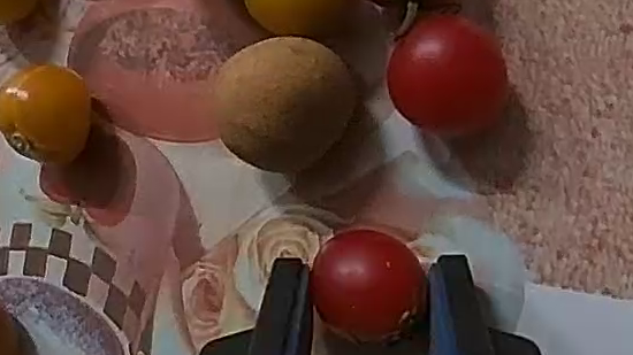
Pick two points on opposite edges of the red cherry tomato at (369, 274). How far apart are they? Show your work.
Physical size ≈ 2.0 cm
Endpoints: (366, 345), (372, 228)
Size in the image = √((372 - 366)² + (345 - 228)²) = 117 px
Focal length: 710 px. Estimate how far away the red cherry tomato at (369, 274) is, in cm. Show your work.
Distance = focal length × physical size / size in the image = 710 × 2.0 / 117 = 12.1 cm
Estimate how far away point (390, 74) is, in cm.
12.4
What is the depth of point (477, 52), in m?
0.119
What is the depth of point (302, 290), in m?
0.111
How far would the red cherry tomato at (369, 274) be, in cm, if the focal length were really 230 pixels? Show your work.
Distance = focal length × physical size / size in the image = 230 × 2.0 / 117 = 3.9 cm
